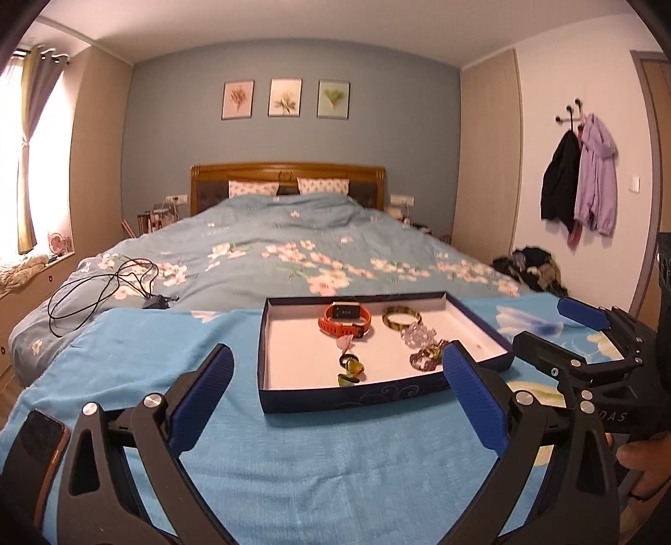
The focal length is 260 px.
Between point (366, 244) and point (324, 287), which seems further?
point (366, 244)

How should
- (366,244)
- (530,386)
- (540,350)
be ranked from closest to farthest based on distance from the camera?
1. (540,350)
2. (530,386)
3. (366,244)

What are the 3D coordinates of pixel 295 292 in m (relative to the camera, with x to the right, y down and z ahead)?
(-0.089, 0.045, 0.579)

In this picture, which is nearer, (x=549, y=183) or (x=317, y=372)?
(x=317, y=372)

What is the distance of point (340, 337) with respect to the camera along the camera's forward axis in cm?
31.6

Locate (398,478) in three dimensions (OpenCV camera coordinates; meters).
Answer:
(0.047, 0.157, 0.148)

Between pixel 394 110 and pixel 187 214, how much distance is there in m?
2.229

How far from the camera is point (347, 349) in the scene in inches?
11.96

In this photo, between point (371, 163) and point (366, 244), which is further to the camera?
point (371, 163)

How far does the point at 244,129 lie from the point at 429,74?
1968 millimetres

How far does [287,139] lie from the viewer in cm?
211.5

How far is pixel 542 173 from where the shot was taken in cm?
134.9

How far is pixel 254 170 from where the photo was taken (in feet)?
6.872

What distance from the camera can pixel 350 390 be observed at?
0.694ft

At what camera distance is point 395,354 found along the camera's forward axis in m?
0.303

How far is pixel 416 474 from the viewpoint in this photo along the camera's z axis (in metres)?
0.150

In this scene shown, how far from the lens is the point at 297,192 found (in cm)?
213.9

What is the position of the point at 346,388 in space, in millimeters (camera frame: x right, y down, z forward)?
(9, 100, 210)

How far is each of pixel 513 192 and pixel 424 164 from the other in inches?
38.07

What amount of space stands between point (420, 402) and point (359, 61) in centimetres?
275.4

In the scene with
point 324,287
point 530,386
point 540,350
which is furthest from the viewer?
point 324,287

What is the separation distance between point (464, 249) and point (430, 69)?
197.6cm

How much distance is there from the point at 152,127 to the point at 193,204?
1016 mm
